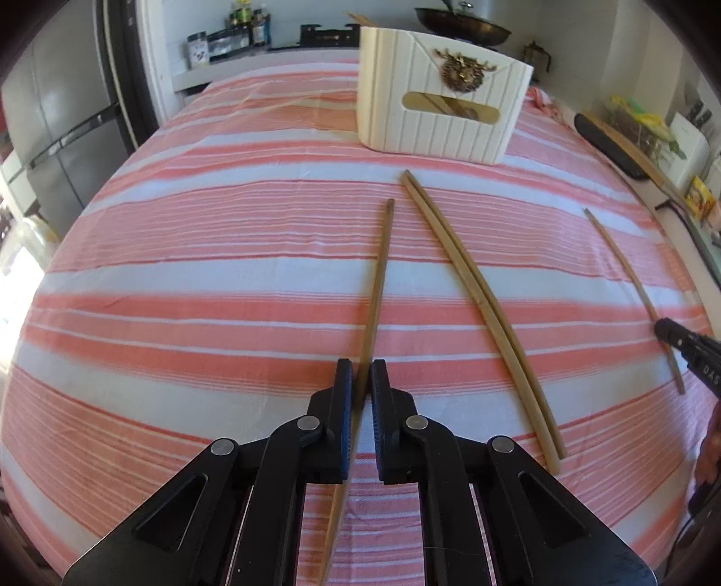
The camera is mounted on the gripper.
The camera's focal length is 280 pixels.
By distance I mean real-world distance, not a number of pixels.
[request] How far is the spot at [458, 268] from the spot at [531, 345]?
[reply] 2.6 inches
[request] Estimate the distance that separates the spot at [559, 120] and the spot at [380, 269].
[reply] 28.6 inches
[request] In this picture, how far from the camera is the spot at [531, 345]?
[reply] 5.4 inches
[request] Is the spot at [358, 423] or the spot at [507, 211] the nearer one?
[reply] The spot at [358, 423]
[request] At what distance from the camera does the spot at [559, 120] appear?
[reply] 18.0 inches
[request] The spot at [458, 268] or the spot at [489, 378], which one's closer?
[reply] The spot at [489, 378]
